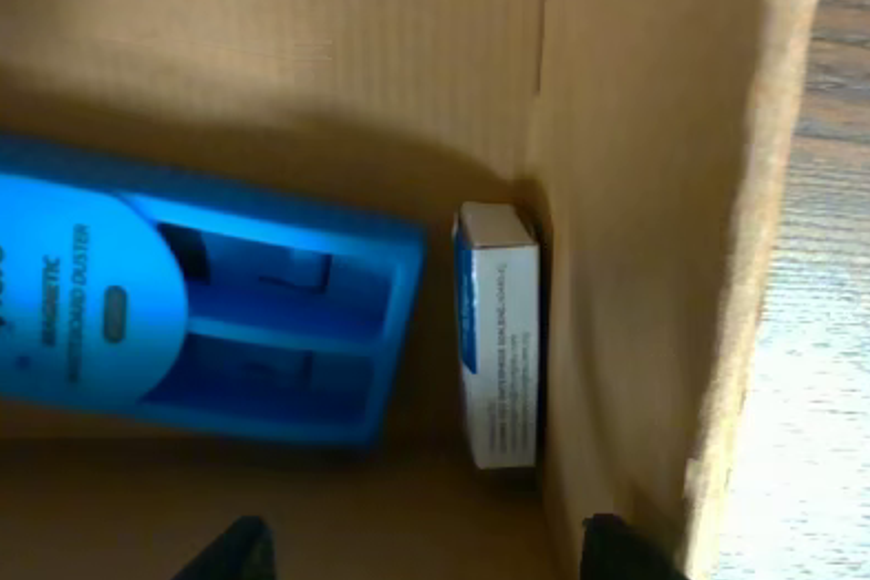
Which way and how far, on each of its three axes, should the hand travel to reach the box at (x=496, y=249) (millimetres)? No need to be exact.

13 mm right, 18 mm up, 61 mm forward

